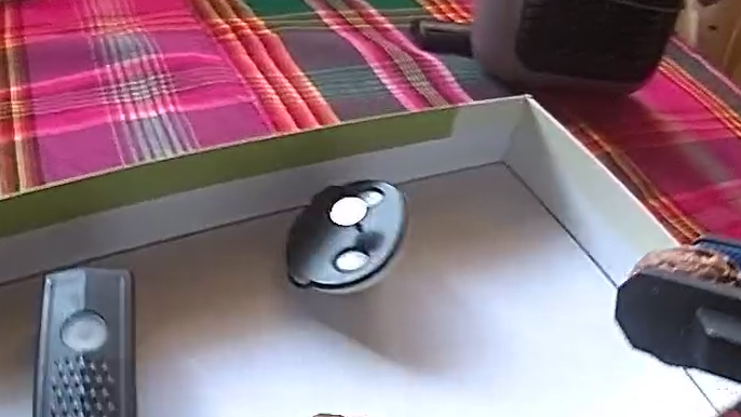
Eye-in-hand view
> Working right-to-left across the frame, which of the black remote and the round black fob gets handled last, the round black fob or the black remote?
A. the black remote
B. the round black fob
A
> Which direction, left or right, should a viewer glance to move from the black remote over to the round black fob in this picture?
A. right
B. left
A
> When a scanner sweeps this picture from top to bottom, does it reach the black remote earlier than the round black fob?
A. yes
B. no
B
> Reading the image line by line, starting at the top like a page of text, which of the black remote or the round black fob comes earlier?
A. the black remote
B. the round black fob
B
